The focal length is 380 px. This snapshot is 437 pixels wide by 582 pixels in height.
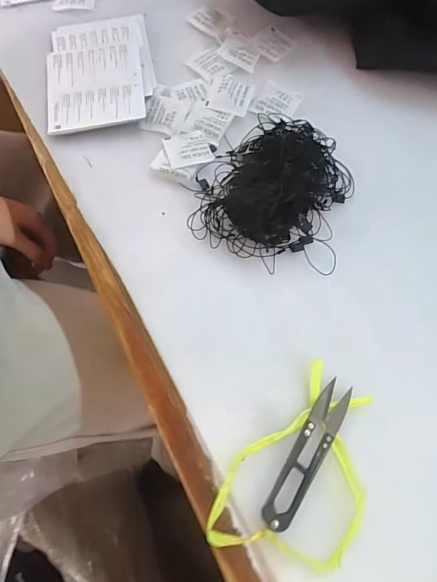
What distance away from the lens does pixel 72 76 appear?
380 mm

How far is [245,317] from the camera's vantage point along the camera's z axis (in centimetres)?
28.3

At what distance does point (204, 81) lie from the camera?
0.376m

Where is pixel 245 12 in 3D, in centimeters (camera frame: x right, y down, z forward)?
(2.9, -29.9, 41.3)

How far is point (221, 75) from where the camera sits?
0.377m

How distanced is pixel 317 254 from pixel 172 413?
0.160m

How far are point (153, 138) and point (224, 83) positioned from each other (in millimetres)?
89

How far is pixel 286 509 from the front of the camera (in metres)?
0.245

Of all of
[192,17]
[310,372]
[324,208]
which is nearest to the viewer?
[310,372]

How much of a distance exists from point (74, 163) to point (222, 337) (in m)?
0.210

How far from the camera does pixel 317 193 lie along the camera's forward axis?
1.028 feet

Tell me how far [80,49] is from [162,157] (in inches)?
6.19

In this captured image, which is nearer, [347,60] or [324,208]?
[324,208]

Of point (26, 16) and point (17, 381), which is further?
point (26, 16)

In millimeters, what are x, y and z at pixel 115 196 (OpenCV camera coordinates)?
(-91, -83, 338)

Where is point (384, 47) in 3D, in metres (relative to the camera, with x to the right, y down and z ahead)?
(0.155, -0.227, 0.360)

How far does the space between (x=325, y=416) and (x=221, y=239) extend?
0.499 feet

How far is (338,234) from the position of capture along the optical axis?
1.042ft

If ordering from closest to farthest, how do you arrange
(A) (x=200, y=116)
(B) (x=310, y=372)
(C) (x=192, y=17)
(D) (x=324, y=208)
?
(B) (x=310, y=372) < (D) (x=324, y=208) < (A) (x=200, y=116) < (C) (x=192, y=17)

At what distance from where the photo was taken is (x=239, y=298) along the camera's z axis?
0.288 m

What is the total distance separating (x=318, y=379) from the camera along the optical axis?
0.265 meters

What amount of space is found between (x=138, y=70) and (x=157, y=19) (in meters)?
0.089

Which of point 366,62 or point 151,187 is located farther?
point 366,62
